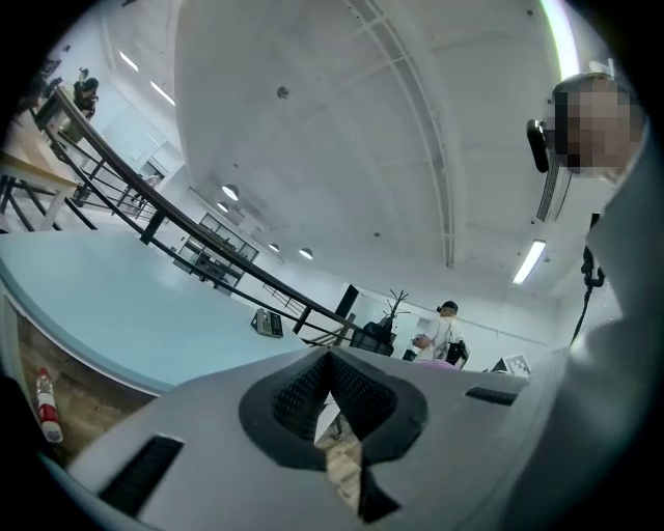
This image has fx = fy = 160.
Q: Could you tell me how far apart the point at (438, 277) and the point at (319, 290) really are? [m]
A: 3.97
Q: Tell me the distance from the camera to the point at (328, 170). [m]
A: 3.05
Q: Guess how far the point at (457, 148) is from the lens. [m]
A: 1.46
